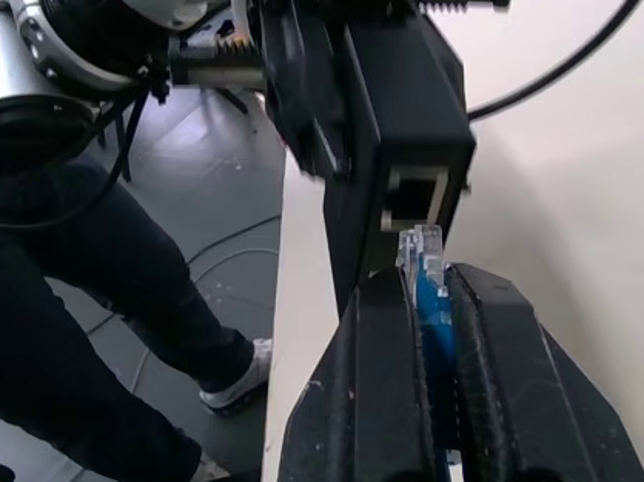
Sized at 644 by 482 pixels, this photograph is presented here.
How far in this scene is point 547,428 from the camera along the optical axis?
6.0 cm

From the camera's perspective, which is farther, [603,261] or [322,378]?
[603,261]

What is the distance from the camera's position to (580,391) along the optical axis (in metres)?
0.065

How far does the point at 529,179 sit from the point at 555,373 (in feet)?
0.810

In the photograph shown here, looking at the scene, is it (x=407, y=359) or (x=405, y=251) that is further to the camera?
(x=405, y=251)

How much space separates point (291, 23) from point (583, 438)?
112mm

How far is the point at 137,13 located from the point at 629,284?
0.228 meters

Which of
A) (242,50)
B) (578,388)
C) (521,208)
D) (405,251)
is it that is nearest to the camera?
(578,388)

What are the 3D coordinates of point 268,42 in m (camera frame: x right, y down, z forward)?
(-0.012, -0.046, 0.142)

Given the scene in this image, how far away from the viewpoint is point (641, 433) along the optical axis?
188mm

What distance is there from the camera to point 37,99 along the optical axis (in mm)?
278

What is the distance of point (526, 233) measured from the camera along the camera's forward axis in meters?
0.272

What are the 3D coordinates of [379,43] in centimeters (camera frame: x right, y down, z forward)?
(1.2, -4.1, 12.6)

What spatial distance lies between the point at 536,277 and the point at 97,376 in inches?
27.37

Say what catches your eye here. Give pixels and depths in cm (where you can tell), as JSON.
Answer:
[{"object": "blue Ethernet cable", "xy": [424, 287]}, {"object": "small black box", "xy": [410, 130], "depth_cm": 10.6}]

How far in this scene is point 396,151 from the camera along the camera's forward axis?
0.105 m

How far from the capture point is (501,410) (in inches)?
2.44

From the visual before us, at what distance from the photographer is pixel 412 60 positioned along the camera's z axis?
0.402 feet
